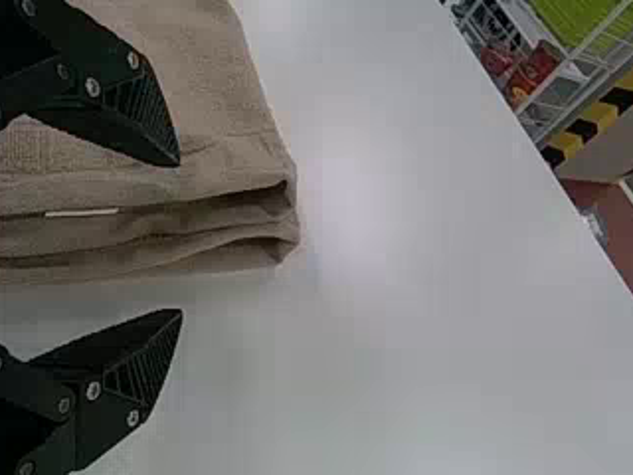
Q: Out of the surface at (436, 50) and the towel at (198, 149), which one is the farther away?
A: surface at (436, 50)
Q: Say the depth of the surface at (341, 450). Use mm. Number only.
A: 212
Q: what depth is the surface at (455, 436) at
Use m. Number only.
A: 0.241
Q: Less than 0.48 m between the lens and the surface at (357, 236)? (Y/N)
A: Y
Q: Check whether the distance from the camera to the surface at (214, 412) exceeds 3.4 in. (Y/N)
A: Y
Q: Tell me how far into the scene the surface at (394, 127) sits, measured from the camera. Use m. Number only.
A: 0.388
